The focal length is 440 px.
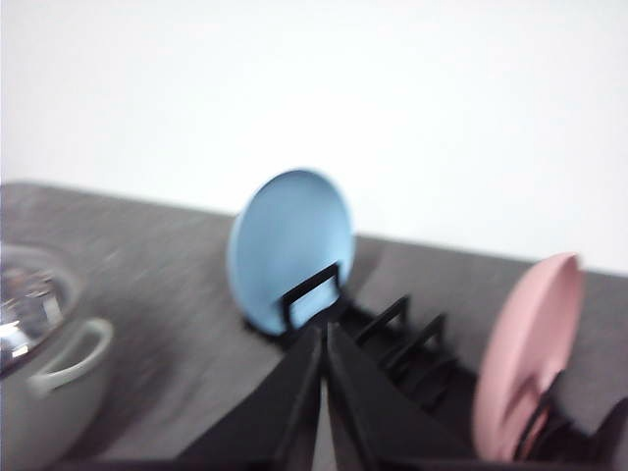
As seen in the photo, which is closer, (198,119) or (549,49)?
(549,49)

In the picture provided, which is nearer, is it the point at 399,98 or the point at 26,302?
the point at 26,302

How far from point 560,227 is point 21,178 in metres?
1.09

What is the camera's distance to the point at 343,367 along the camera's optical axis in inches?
3.89

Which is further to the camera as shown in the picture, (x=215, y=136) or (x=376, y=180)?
(x=215, y=136)

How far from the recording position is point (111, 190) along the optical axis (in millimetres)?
933

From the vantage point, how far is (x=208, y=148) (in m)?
0.82

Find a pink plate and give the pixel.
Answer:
(525, 358)

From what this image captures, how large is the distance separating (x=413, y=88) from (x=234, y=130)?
0.32 meters

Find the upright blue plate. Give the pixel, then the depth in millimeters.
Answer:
[291,248], 564 millimeters

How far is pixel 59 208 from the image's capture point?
2.838 feet

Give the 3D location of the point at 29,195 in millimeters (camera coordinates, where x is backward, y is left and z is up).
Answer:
(-913, 599, 79)

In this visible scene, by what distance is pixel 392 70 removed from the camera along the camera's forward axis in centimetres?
66.3

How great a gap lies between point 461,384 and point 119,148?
753 millimetres

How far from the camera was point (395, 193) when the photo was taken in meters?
0.75

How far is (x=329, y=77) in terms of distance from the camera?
69.6 cm

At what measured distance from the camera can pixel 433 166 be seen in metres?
0.71

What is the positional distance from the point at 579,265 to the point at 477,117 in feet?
1.14

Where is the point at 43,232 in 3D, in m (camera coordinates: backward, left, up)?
(-0.784, 0.490, 0.004)
